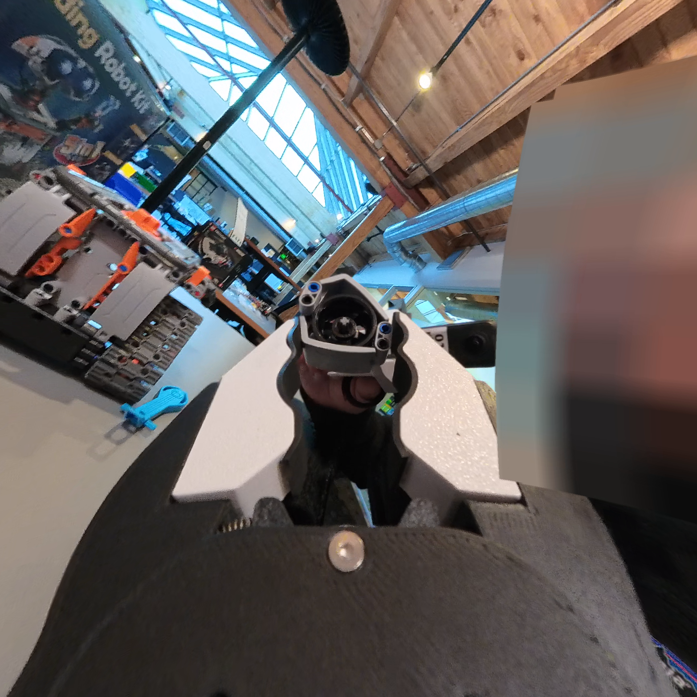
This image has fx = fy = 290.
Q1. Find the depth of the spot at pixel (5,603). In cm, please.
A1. The camera is 10.4 centimetres from the spot at pixel (5,603).

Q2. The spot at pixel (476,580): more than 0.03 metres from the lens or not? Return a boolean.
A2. True

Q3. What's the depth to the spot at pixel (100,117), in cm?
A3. 31.6 centimetres.

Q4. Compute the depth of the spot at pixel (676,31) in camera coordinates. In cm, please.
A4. 165.3 centimetres or so.

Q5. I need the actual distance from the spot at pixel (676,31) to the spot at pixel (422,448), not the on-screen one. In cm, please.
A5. Around 302.6 centimetres, point to point.

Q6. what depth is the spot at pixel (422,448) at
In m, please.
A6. It's roughly 0.071 metres from the lens.

